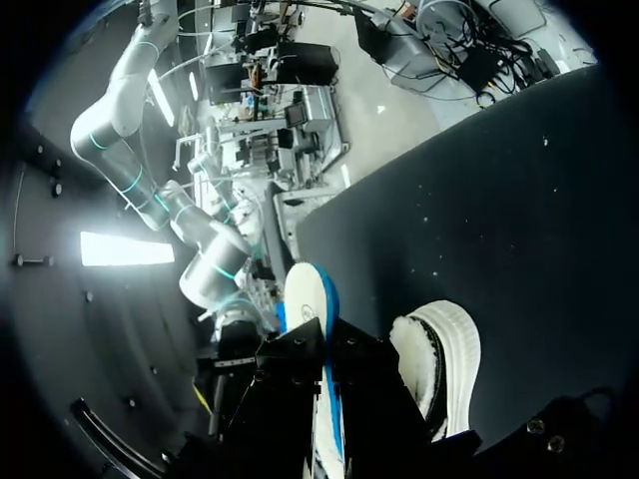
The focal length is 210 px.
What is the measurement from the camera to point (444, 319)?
0.139 m

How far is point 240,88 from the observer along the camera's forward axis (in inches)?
59.20

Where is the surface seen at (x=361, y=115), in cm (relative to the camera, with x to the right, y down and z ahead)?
(27.6, -98.3, 136.3)

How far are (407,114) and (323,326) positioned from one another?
124.6cm

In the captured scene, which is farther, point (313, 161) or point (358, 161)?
point (313, 161)

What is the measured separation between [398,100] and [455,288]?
1255 mm

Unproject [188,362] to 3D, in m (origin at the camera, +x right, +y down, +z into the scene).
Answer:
(-2.846, 2.436, 3.188)

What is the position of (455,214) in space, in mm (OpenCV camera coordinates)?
(102, -25, 142)

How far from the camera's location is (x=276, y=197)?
1.255 metres

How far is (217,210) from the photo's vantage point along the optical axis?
1.256m

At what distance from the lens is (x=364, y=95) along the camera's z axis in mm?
1257

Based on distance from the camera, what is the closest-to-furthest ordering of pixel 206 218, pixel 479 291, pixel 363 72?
pixel 479 291 → pixel 206 218 → pixel 363 72

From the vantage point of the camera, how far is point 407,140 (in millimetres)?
1024

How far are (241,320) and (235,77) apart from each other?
2131mm

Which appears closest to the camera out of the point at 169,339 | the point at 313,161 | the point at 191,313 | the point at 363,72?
the point at 363,72

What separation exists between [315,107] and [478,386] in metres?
1.984

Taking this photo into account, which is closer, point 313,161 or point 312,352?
point 312,352

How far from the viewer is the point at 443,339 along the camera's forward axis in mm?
127

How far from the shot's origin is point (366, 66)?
1113mm

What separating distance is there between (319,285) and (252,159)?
382.1 centimetres

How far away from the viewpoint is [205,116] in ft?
12.925

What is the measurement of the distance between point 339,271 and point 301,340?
12.36 inches

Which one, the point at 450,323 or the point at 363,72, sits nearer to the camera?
the point at 450,323
